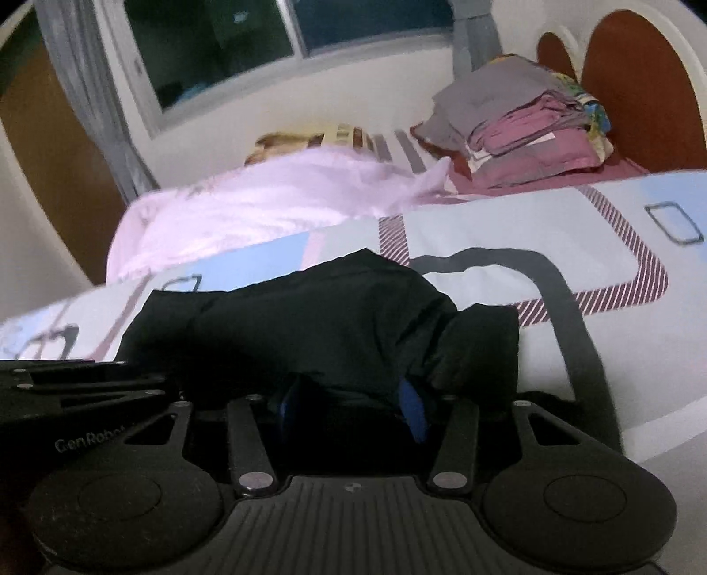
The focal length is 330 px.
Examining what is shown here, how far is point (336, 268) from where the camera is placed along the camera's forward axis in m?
0.13

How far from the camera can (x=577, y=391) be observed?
0.15 meters

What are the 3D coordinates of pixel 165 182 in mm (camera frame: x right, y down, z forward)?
(-1041, -692, 1484)

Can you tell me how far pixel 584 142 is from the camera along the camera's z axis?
723 mm

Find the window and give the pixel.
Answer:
[230, 40]

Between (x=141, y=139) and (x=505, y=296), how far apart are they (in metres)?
1.88

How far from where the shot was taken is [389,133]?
1313 mm

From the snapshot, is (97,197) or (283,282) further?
(97,197)

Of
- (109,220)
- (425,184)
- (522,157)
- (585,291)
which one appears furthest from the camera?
(109,220)

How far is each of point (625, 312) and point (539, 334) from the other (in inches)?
2.90

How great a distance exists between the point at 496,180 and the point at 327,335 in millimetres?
854

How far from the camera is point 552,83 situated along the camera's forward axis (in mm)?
726

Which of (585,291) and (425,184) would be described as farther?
(425,184)

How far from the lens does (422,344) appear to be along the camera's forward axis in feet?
0.40

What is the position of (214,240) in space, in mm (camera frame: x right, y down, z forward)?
(-212, -102, 452)

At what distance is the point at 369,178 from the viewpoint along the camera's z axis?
51.8cm

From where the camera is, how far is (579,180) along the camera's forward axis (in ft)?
2.42

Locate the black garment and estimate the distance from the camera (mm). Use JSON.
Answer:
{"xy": [309, 327], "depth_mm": 124}

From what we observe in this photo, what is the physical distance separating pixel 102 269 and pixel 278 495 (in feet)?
7.94
